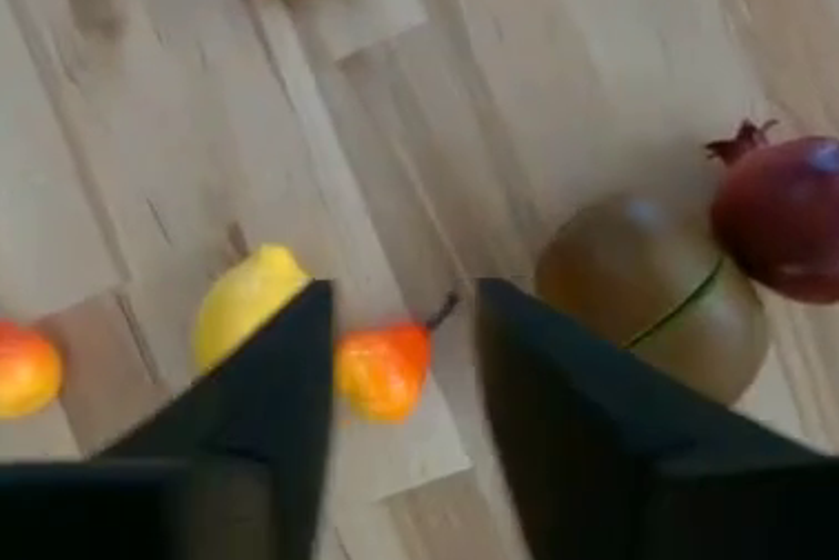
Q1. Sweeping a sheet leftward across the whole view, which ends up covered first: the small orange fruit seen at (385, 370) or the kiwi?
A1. the kiwi

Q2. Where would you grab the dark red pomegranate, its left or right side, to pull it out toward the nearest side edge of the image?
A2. right

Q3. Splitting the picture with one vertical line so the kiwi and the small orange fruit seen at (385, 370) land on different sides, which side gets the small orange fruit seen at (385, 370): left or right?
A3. left

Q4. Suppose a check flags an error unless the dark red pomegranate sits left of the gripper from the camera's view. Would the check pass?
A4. no

